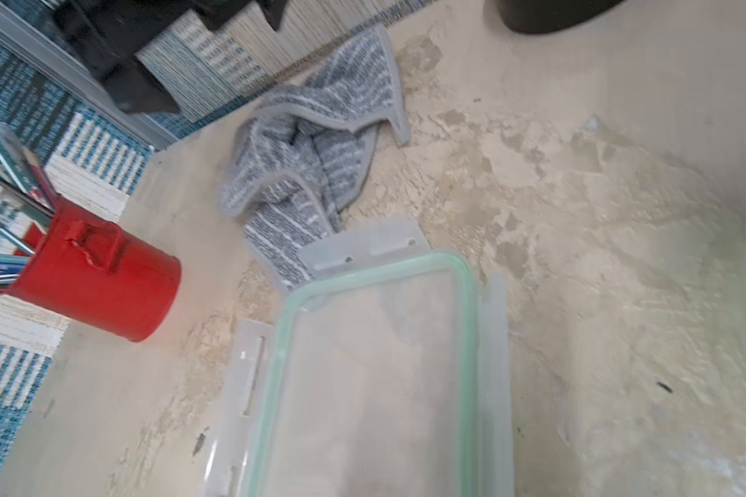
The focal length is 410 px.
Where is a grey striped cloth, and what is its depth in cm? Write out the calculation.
Location: (303, 148)
Endpoints: (248, 241), (389, 41)
Size in the image = sqrt((389 - 248)^2 + (241 - 41)^2) = 245 px
True size ≈ 17.8 cm
Depth = focal length * true size / size in the image = 410 * 17.8 / 245 = 29.8 cm
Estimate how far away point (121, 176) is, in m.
0.650
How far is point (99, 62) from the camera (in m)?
0.231
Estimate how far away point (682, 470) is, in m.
0.133
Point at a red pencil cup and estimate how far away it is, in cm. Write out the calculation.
Location: (95, 273)
Endpoints: (78, 320), (123, 230)
Size in the image = sqrt((123 - 78)^2 + (320 - 230)^2) = 101 px
True size ≈ 8.9 cm
Depth = focal length * true size / size in the image = 410 * 8.9 / 101 = 36.1 cm
